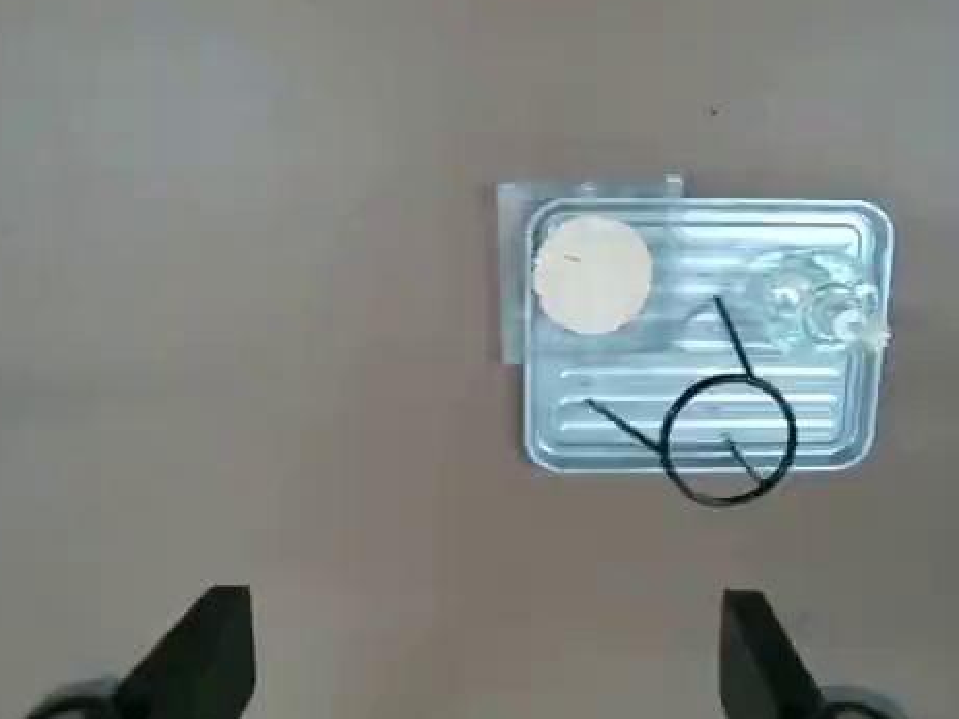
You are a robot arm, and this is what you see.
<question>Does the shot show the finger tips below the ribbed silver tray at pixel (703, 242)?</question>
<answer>Yes.</answer>
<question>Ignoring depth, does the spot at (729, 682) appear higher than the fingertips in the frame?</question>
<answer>No.</answer>
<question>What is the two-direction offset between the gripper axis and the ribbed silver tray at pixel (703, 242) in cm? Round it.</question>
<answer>Roughly 12 cm to the right and 7 cm up.</answer>
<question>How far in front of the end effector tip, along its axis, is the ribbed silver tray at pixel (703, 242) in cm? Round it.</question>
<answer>The ribbed silver tray at pixel (703, 242) is 42 cm ahead.</answer>
